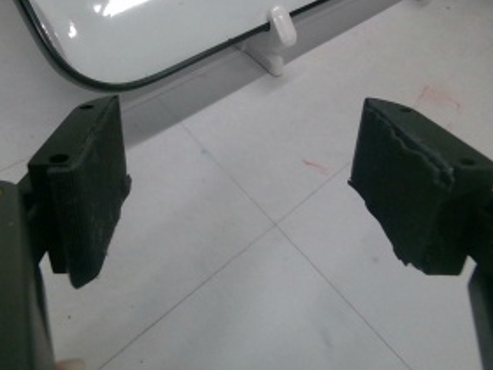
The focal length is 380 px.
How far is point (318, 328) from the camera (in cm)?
15.0
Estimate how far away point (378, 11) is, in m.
0.292
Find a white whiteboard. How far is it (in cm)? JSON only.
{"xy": [134, 9], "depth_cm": 16.6}
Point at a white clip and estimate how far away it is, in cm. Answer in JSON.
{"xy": [262, 46], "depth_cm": 22.2}
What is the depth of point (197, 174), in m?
0.182
